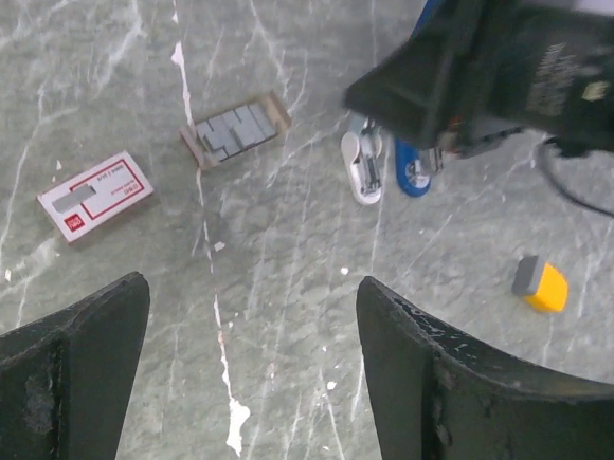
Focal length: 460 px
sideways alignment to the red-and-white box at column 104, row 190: Left 110 mm
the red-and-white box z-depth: 315 mm
